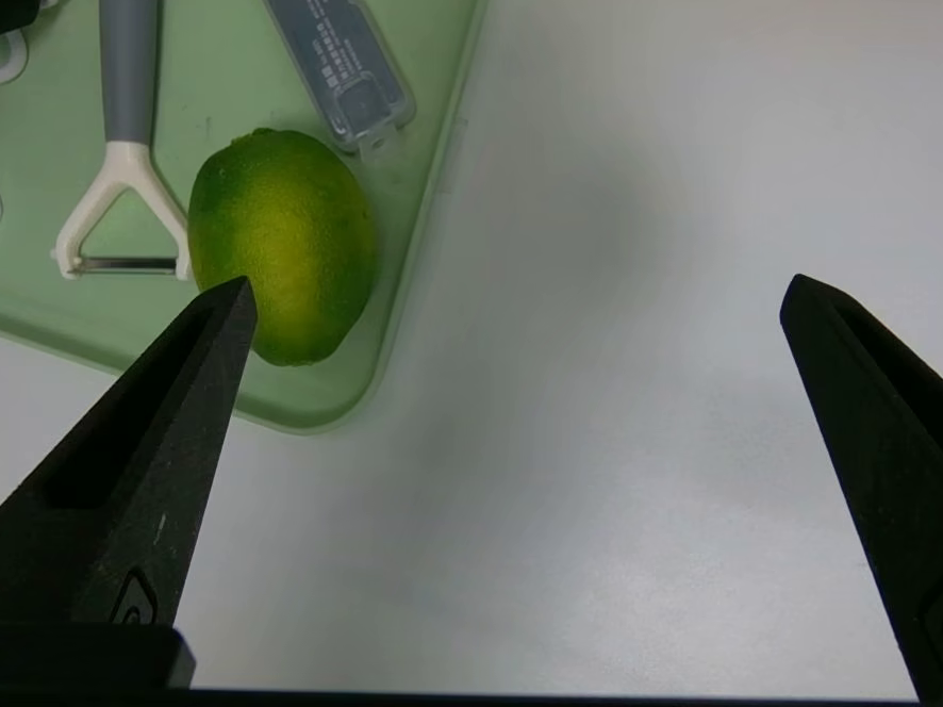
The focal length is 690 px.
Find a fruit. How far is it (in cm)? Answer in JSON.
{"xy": [278, 215], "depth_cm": 22.6}
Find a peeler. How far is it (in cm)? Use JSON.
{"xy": [127, 173], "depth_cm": 29.1}
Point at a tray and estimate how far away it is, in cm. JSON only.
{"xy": [231, 91], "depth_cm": 29.7}
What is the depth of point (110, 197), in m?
0.30
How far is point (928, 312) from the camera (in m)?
0.24
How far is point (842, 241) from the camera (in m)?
0.25
